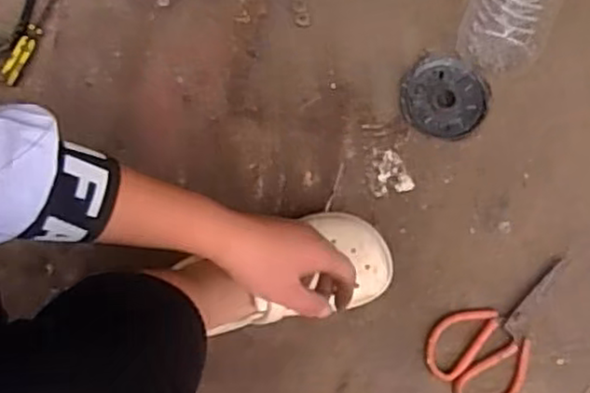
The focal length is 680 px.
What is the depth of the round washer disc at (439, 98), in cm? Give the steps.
Opposite edges: (398, 98), (490, 98)
Actual size ≈ 11.4 cm
Size in pixels = 490 - 398 = 92 px
Distance = focal length * actual size / size in pixels = 680 * 11.4 / 92 = 84.3 cm
